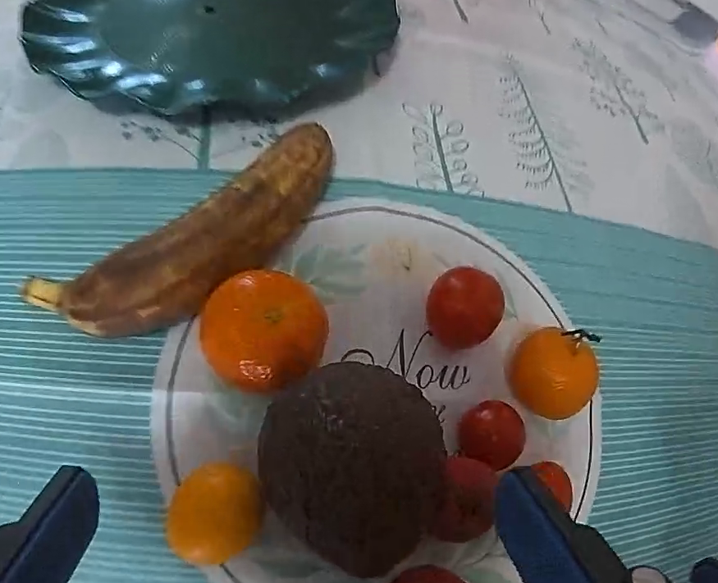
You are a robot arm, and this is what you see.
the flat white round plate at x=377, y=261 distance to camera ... 23 cm.
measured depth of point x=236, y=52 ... 27 cm.
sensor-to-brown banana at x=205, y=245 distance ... 18 cm.
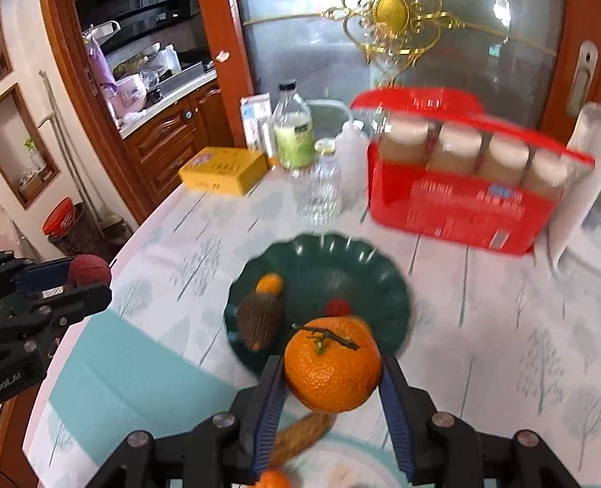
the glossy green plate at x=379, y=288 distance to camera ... 38 cm.
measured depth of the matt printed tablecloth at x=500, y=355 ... 30 cm.
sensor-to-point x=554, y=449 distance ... 19 cm.
